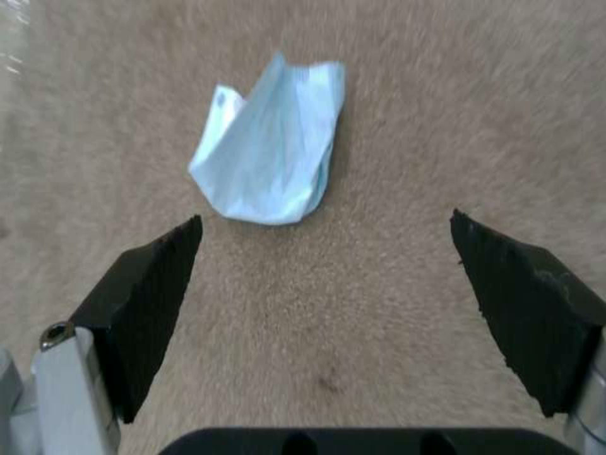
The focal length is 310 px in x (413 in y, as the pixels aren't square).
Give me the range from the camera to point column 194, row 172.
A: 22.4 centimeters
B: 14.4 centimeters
A
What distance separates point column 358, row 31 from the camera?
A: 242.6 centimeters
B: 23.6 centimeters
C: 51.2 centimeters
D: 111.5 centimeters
B
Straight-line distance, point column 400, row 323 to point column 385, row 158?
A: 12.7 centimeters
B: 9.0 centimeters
B
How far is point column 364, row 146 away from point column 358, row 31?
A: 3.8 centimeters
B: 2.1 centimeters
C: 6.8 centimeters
C
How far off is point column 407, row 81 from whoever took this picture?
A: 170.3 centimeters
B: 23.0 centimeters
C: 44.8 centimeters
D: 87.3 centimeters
B
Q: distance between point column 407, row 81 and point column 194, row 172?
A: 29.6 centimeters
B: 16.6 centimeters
B
